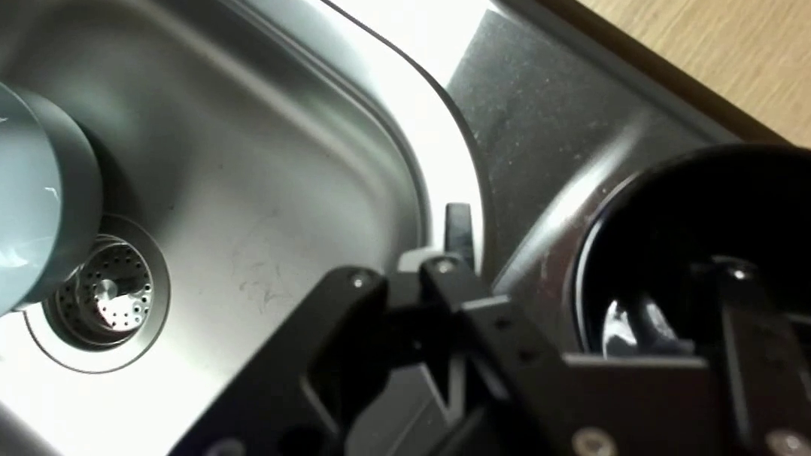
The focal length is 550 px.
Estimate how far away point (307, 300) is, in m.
0.111
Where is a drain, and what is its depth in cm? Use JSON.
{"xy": [96, 323], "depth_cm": 41.1}
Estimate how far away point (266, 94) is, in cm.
39.3
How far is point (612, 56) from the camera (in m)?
0.247
